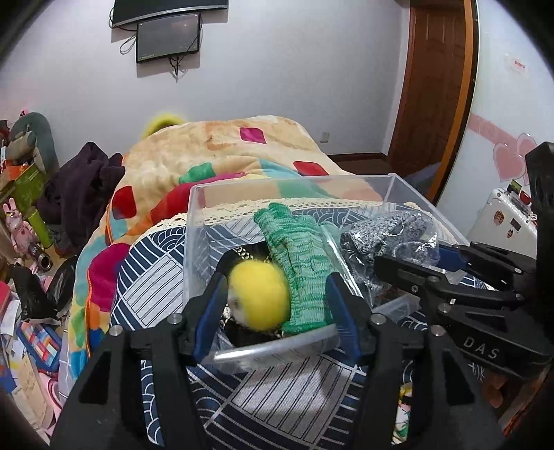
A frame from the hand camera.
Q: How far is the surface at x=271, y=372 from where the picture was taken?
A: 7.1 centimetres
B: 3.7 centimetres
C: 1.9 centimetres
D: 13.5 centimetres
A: D: 13.5 centimetres
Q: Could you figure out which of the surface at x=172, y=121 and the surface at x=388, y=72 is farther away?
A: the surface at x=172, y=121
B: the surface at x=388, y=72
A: B: the surface at x=388, y=72
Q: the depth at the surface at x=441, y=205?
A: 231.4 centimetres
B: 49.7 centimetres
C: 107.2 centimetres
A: C: 107.2 centimetres
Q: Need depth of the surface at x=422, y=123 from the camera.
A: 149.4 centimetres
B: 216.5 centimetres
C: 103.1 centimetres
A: A: 149.4 centimetres
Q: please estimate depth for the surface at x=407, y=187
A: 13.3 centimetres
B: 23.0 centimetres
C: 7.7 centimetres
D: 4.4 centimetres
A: B: 23.0 centimetres
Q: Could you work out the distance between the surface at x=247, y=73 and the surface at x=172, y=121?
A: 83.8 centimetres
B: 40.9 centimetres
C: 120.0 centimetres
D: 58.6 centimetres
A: D: 58.6 centimetres
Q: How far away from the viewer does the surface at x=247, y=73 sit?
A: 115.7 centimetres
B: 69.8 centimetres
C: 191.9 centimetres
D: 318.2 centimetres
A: A: 115.7 centimetres
